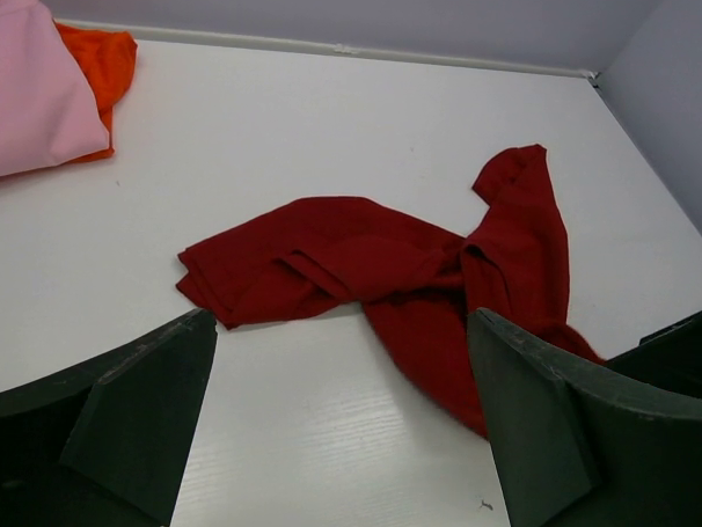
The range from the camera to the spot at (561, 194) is 649 mm.
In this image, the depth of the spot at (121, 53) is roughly 524 mm.
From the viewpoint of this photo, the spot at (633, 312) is 563 mm away.
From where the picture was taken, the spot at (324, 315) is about 451 mm away.
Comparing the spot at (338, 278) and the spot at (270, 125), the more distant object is the spot at (270, 125).
